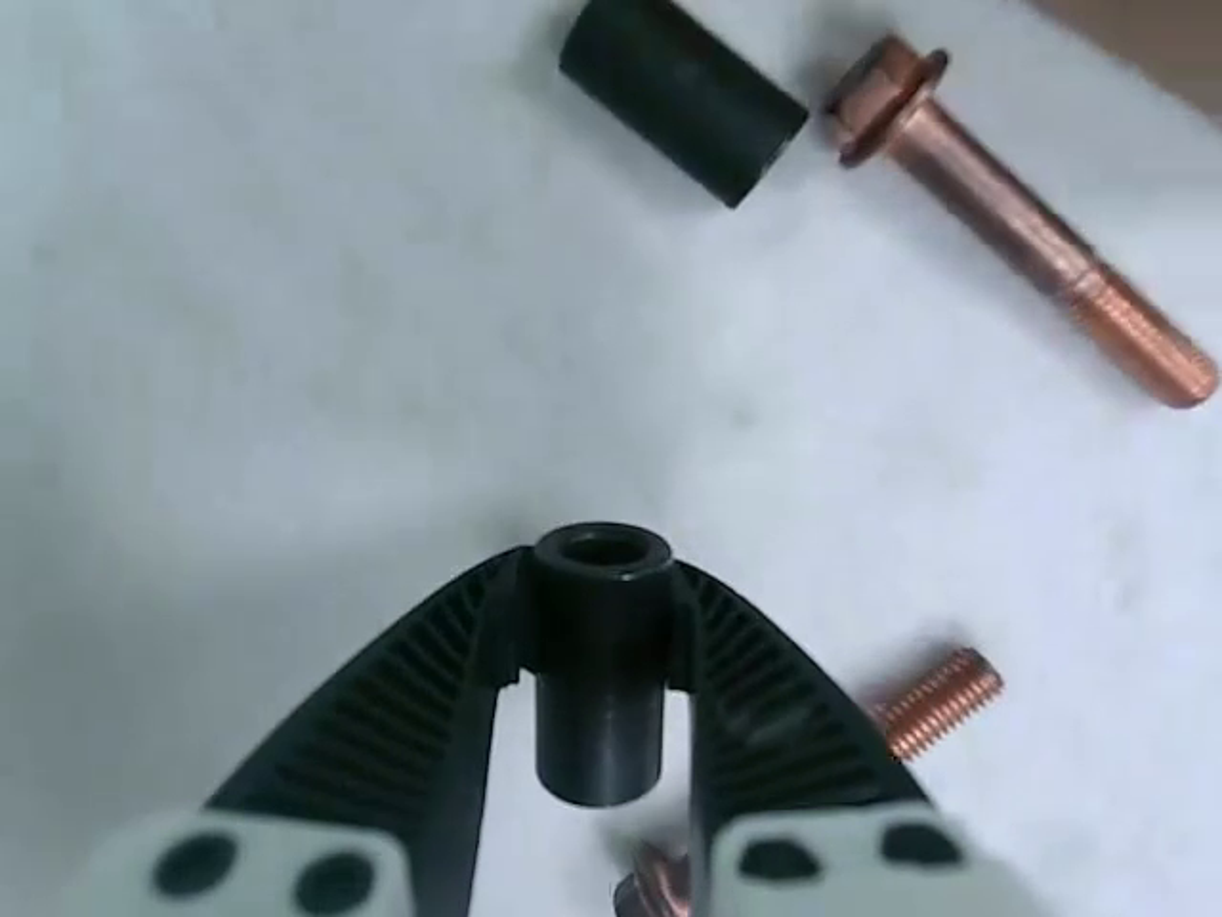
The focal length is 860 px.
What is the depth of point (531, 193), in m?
0.14
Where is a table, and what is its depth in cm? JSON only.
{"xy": [289, 287], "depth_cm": 14.2}
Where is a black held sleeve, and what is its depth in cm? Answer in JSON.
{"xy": [602, 669], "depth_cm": 12.2}
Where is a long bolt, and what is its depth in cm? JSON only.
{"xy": [1032, 230], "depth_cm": 12.8}
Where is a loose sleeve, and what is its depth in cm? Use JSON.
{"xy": [682, 98], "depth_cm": 12.3}
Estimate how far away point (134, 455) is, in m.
0.15
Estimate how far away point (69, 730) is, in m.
0.15
